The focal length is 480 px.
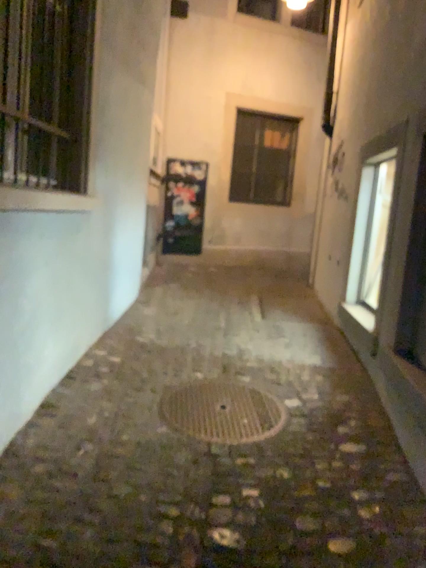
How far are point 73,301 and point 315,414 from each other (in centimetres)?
157

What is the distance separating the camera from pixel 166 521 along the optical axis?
1.73 m

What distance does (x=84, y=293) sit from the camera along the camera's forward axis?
314 centimetres

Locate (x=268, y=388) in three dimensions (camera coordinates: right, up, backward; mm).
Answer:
(343, -673, -2926)

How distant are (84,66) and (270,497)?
2.58m

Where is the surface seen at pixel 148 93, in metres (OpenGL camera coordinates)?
(-0.57, 1.66, -4.32)

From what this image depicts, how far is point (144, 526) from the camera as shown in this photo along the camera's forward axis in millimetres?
1699

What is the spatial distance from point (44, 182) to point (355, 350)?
2387 mm

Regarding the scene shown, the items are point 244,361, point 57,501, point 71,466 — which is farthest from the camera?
point 244,361

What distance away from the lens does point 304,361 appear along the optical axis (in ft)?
11.0

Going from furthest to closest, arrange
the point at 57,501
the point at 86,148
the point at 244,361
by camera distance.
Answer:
the point at 244,361, the point at 86,148, the point at 57,501

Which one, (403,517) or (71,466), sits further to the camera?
(71,466)

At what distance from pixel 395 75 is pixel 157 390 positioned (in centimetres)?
243

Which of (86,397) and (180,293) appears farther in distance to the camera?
(180,293)

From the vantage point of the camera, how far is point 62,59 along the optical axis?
2723mm

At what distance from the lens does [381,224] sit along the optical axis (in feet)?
10.5

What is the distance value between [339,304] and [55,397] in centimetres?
269

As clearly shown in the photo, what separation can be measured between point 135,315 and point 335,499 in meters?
2.53

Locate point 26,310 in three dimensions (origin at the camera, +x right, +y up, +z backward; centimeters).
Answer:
(-88, -16, -228)

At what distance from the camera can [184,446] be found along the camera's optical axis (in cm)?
225

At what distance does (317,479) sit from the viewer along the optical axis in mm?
2037

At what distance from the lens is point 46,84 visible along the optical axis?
2.48 metres

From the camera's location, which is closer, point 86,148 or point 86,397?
point 86,397
